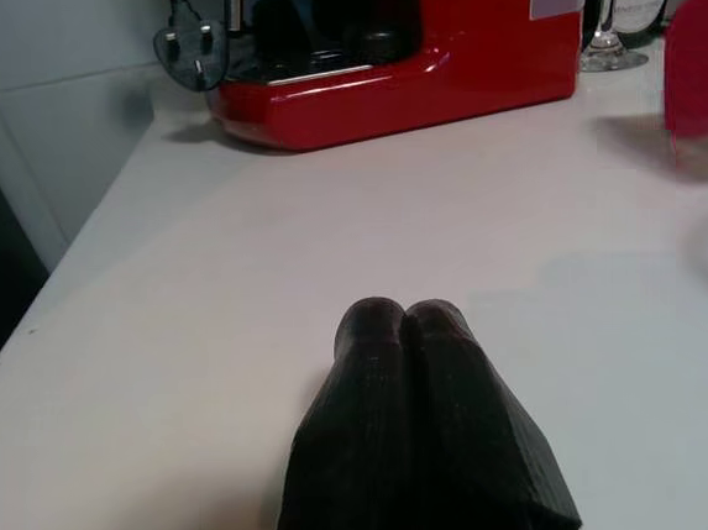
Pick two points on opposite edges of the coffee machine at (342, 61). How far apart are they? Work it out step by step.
Physical size ≈ 26.8 cm
Endpoints: (162, 61), (577, 61)
Apparent size = 577 − 162 = 415 px
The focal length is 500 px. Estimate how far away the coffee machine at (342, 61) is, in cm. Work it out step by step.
Depth = focal length × physical size / apparent size = 500 × 26.8 / 415 = 32.3 cm
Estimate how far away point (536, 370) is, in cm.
13.1
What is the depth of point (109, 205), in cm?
28.5
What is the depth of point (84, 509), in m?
0.11
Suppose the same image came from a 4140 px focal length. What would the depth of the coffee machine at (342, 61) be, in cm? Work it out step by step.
Depth = focal length × physical size / apparent size = 4140 × 26.8 / 415 = 267.4 cm
